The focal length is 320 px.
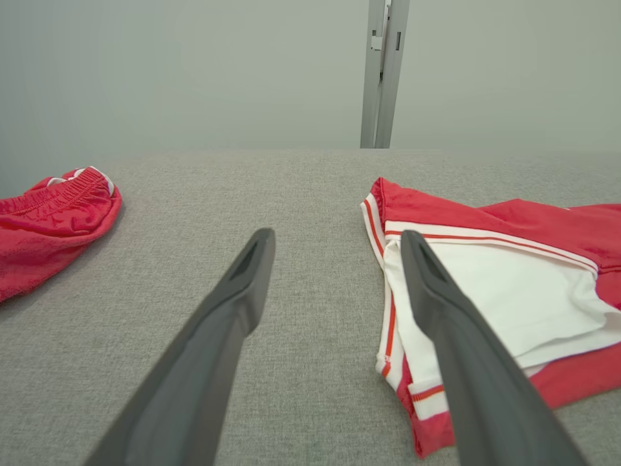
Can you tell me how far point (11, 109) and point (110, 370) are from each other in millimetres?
862

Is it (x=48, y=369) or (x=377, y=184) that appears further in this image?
(x=377, y=184)

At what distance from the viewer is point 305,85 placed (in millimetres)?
704

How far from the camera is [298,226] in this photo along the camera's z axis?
30.1cm

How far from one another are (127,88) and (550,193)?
2.700ft

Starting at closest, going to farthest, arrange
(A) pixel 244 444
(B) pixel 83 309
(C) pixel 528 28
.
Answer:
1. (A) pixel 244 444
2. (B) pixel 83 309
3. (C) pixel 528 28

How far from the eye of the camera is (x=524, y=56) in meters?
0.662

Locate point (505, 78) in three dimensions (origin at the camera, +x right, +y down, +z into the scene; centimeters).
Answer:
(45.3, -36.0, 69.0)

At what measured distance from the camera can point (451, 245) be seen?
0.814 feet

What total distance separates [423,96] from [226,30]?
17.94 inches

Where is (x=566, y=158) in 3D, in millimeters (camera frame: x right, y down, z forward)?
(380, -111, 437)

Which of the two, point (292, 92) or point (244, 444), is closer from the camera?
point (244, 444)

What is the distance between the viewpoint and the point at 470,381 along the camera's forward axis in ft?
0.207

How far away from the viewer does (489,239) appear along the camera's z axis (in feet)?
0.801

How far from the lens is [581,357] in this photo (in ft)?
0.597

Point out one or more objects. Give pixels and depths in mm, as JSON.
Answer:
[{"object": "vertical post", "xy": [382, 72], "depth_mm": 688}]

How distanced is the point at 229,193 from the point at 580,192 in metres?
0.408

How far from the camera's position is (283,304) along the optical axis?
0.768ft
